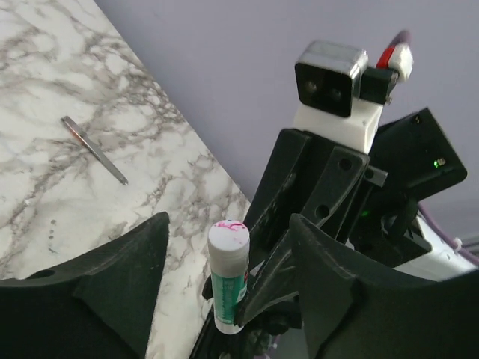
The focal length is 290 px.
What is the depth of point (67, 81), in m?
0.462
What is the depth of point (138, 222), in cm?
46.1
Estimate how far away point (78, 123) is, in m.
0.447
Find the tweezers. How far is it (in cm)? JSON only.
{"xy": [94, 149], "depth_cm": 44.5}
